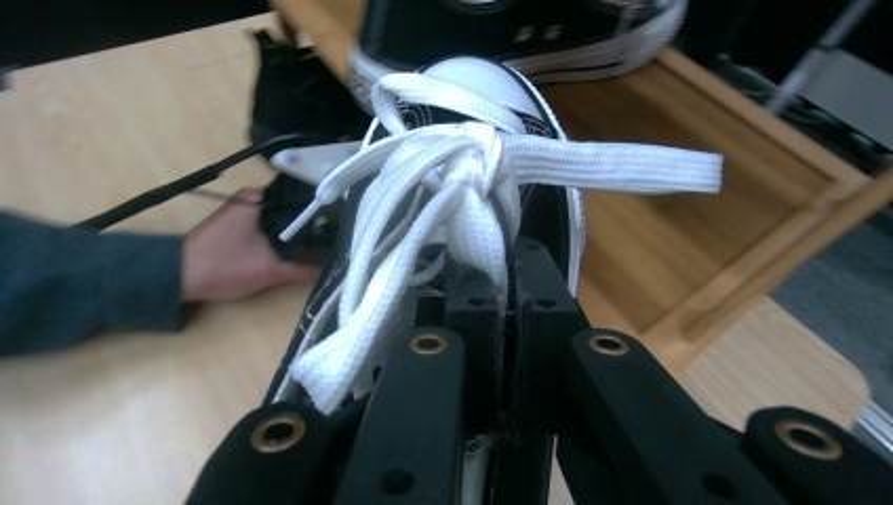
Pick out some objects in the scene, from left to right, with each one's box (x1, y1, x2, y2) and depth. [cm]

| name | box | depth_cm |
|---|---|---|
| wooden box | [274, 0, 893, 372] | 21.8 |
| black sneaker | [350, 0, 687, 105] | 25.8 |

